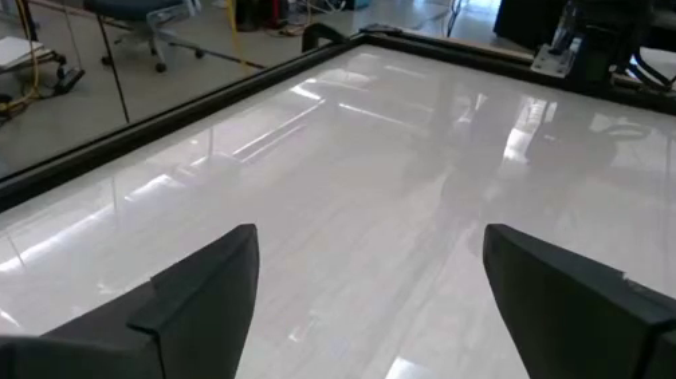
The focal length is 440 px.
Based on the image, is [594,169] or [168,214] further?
[594,169]

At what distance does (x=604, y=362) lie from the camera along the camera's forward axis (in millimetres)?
67

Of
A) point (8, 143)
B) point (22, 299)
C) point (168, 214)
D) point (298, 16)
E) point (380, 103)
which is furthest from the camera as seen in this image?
point (298, 16)

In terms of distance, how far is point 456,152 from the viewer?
44.7 centimetres

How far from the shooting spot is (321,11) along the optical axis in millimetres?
3826

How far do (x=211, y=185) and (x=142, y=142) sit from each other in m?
0.11

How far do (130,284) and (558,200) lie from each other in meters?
0.35

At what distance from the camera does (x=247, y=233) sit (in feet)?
0.33

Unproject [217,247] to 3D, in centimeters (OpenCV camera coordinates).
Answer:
(-2.5, 1.2, 9.0)

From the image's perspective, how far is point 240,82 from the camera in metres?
0.55

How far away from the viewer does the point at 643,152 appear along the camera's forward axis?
47.3 cm

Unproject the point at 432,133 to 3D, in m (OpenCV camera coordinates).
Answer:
(0.104, -0.063, 0.480)

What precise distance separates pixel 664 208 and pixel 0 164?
1.92 metres

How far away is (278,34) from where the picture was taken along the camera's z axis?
3.40 metres

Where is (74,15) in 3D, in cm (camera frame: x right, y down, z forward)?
(-201.5, -133.2, 321.8)

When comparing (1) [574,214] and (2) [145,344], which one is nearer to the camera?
(2) [145,344]

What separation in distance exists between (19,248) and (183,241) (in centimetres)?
10.9

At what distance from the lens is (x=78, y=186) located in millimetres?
357

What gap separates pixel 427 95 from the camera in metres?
0.57

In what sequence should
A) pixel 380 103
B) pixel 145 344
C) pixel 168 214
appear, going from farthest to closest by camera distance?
pixel 380 103 → pixel 168 214 → pixel 145 344

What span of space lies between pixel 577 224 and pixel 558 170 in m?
0.09

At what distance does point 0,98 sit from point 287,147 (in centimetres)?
214.8

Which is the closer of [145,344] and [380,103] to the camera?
[145,344]
